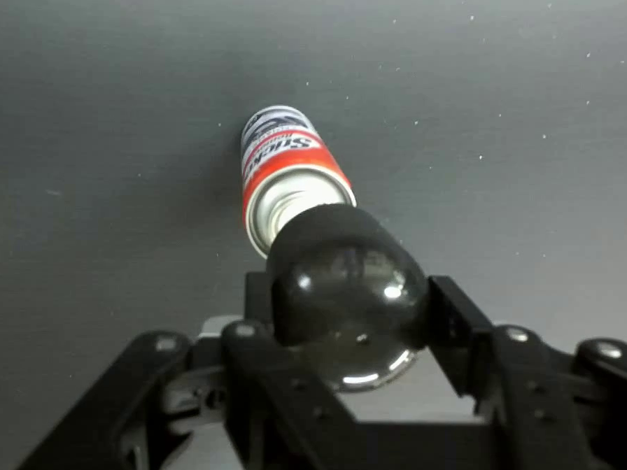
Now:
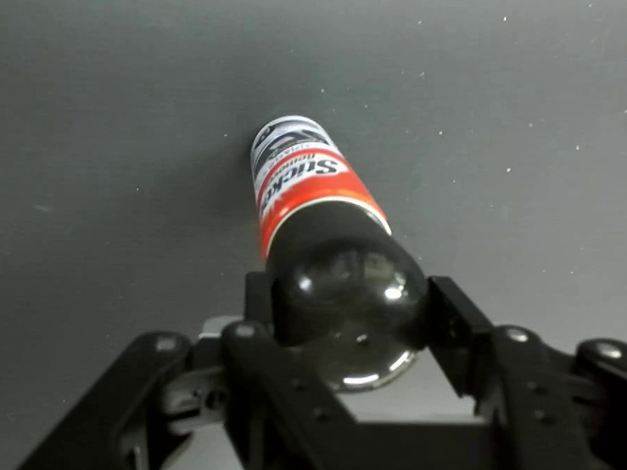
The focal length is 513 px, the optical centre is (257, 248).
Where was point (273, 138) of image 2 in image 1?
[258, 123]
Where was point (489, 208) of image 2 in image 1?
[465, 195]
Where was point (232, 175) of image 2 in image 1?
[224, 162]
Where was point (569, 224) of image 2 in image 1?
[541, 211]
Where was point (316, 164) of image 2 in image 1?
[293, 141]
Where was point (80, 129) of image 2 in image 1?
[84, 117]
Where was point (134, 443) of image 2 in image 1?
on the gripper
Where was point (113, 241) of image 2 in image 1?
[113, 224]
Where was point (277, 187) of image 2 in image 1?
[257, 160]
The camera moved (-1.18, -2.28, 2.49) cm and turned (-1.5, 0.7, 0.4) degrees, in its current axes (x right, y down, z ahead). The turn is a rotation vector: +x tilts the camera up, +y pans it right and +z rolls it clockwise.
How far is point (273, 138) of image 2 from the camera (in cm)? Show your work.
Match in image 1: (258, 123)
Lens distortion: small
With the camera's turn undone = (258, 123) rotated by (1.5, -0.7, -0.4) degrees = (251, 109)
Parallax in y = 109 − 138 = -29 px
Pixels from centre = 109 − 248 = -139 px
Depth = (focal length × move down − pixels from centre × move ahead) ÷ parallax = (513 × (-2.28) − (-139) × 2.49) ÷ (-29) = (-1169.64 − (-346.11)) ÷ (-29) = -823.53 ÷ (-29) = 28.4 cm
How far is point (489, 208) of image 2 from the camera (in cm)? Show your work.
Match in image 1: (465, 195)
Lens distortion: small
With the camera's turn undone = (465, 195) rotated by (1.5, -0.7, -0.4) degrees = (458, 180)
Parallax in x = 458 − 489 = -31 px
Pixels from centre = 458 − 257 = 201 px
Depth = (focal length × move right − pixels from centre × move ahead) ÷ parallax = (513 × (-1.18) − 201 × 2.49) ÷ (-31) = (-605.34 − 500.49) ÷ (-31) = -1105.83 ÷ (-31) = 35.7 cm
